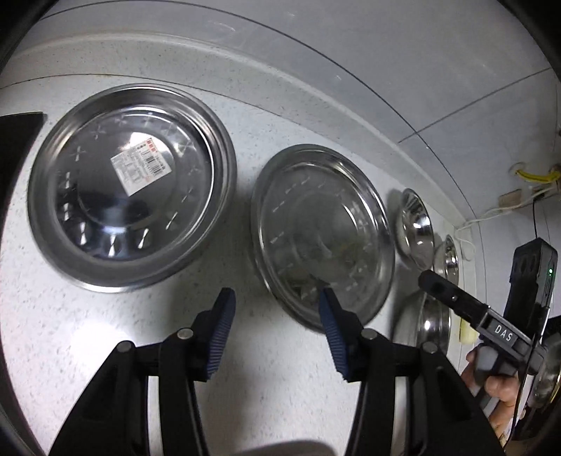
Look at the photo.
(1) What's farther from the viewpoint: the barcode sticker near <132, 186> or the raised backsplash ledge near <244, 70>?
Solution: raised backsplash ledge
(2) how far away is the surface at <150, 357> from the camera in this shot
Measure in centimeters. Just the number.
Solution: 6.4
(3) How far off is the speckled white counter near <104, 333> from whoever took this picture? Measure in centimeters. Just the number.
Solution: 9.4
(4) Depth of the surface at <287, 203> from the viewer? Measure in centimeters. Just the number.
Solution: 18.4
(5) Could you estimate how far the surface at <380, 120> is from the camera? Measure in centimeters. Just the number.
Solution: 19.3
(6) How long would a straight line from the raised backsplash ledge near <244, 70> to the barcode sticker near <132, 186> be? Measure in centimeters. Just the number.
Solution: 13.1
